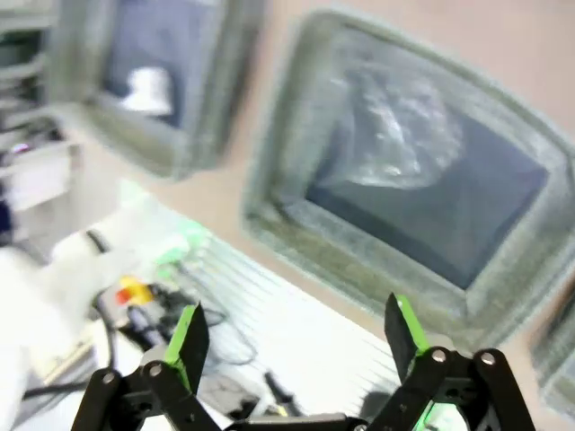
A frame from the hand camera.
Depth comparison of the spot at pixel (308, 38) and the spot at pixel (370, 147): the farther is the spot at pixel (370, 147).
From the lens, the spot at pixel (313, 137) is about 12.5 inches away.
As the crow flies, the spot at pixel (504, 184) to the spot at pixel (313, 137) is 7.7 inches.
